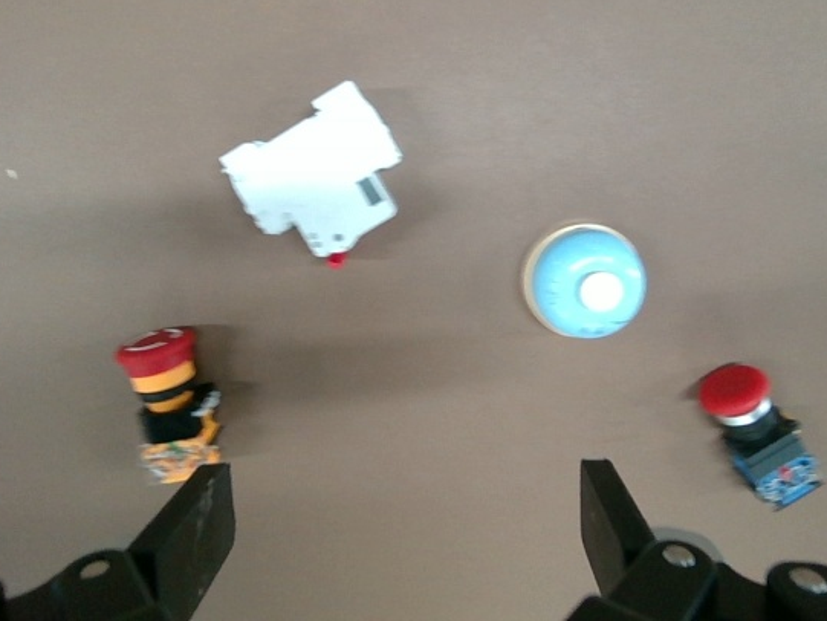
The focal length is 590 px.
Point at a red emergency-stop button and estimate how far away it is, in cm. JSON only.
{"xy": [167, 399], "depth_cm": 30.5}
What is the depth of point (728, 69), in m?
0.32
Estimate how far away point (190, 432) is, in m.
0.31
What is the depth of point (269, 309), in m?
0.33
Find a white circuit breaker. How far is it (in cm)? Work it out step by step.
Pixel: (315, 175)
Endpoints: (253, 222), (392, 138)
Size in the image = sqrt((392 - 253)^2 + (222 - 138)^2) = 162 px
Actual size ≈ 7.9 cm
Distance = focal length * actual size / size in the image = 590 * 7.9 / 162 = 28.8 cm
